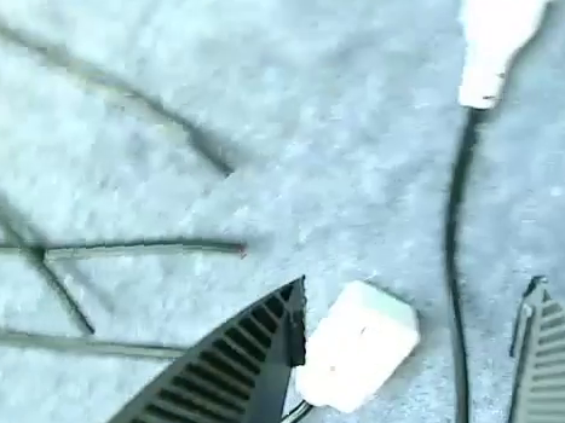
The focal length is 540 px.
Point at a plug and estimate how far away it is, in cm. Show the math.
Location: (368, 332)
Endpoints: (316, 405), (394, 297)
Apparent size = √((394 − 316)² + (405 − 297)²) = 133 px
Physical size ≈ 5.3 cm
Distance from the camera = focal length × physical size / apparent size = 540 × 5.3 / 133 = 21.5 cm
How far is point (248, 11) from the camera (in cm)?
16.7
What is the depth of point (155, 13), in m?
0.168
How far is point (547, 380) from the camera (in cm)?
9.2
